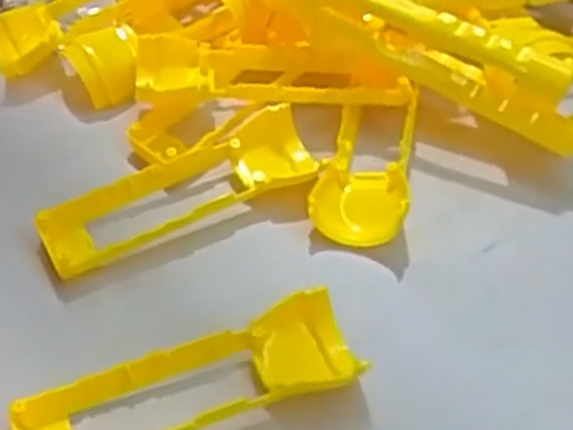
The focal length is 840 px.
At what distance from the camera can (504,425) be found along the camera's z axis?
1.346 ft

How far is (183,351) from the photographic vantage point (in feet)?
1.322

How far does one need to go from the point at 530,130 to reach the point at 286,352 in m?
0.200

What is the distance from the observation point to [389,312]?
1.447 feet

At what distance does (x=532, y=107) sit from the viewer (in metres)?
0.490

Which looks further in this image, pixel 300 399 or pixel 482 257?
pixel 482 257

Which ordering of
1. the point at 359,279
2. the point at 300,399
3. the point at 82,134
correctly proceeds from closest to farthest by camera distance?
the point at 300,399 < the point at 359,279 < the point at 82,134

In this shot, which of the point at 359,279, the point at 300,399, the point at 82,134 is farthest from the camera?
the point at 82,134

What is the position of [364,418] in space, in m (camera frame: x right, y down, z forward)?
(0.035, 0.095, 0.403)

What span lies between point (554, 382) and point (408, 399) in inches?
2.86

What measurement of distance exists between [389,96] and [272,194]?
9.7 cm

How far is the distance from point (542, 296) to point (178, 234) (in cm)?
19.5

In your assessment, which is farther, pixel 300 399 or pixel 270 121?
pixel 270 121

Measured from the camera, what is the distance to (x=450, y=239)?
0.473 meters

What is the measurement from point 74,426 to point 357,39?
0.879ft

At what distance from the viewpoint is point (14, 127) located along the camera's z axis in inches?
20.52

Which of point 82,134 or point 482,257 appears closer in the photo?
point 482,257

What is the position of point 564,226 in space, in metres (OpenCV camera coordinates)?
(0.151, 0.006, 0.487)

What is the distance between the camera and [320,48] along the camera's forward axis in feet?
1.659

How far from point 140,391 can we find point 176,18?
0.921ft

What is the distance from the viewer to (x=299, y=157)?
504mm

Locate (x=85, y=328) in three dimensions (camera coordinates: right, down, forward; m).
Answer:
(-0.110, 0.062, 0.447)

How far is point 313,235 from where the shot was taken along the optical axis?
0.470 meters
